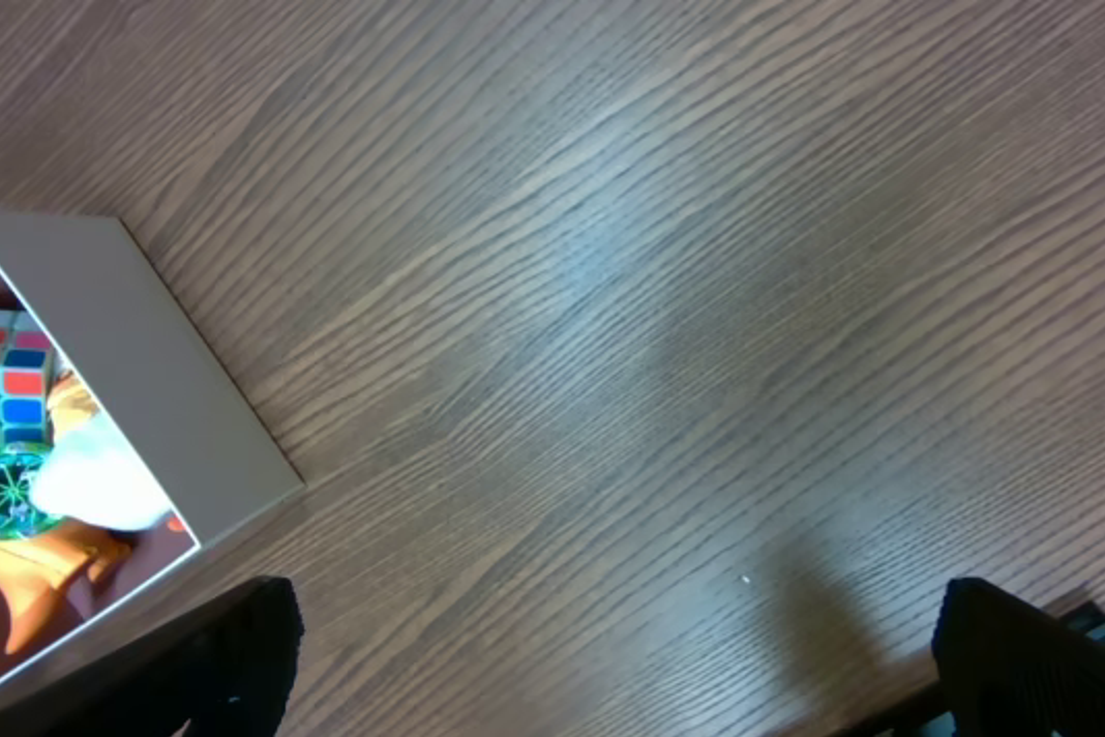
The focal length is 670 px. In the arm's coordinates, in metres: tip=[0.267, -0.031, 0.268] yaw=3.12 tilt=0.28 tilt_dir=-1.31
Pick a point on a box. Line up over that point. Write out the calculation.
Box: pixel (71, 266)
Where the gripper would land: (648, 351)
Error right in the image ≈ -0.291 m
Error up in the image ≈ 0.045 m
Image right, in the arm's axes = (cos(yaw), sin(yaw)) = (cos(3.12), sin(3.12)) = (-1.000, 0.022)
Image up, in the arm's axes = (-sin(yaw), cos(yaw)) = (-0.022, -1.000)
Move = error right × image right + error up × image up = -0.291 × (-1.000, 0.022) + 0.045 × (-0.022, -1.000) = (0.290, -0.051) m
Target = tip + move = (0.267, -0.031) + (0.290, -0.051) = (0.557, -0.082) m
Distance to move = √(0.290² + (-0.051)²) = 0.294 m
Already lined up (within 0.02 m)? 0.294 ≥ 0.02, so no
